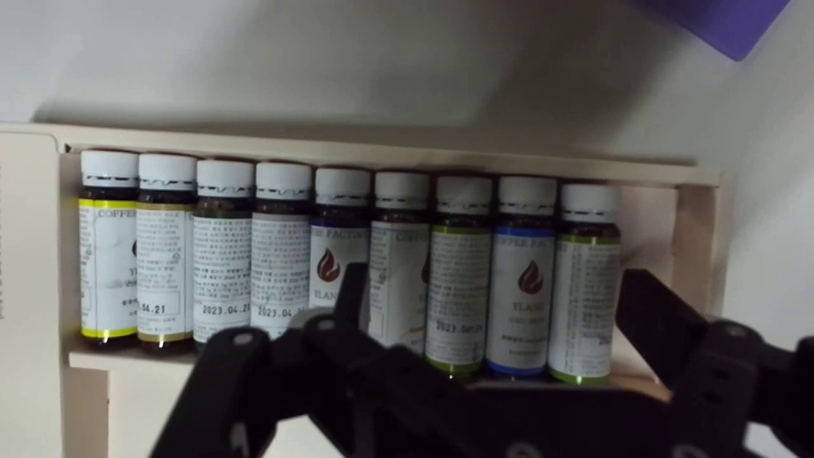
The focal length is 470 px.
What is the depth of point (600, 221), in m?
0.17
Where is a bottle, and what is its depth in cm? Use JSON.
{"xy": [526, 193], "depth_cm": 16.9}
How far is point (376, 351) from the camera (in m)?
0.10
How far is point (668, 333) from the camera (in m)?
0.13
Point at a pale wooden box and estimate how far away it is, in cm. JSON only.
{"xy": [58, 380], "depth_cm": 18.9}
